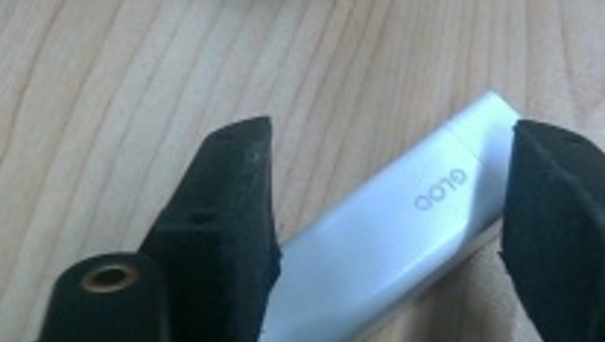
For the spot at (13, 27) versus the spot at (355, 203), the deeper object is the spot at (13, 27).
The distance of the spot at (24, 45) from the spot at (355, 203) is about 9 centimeters.
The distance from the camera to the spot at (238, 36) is 15 centimeters.
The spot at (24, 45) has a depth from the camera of 16 centimeters.
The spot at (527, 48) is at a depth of 14 centimeters.
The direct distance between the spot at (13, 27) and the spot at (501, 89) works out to 12 centimeters.
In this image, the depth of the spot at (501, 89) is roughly 14 centimeters.
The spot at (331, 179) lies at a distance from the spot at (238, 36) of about 4 centimeters.
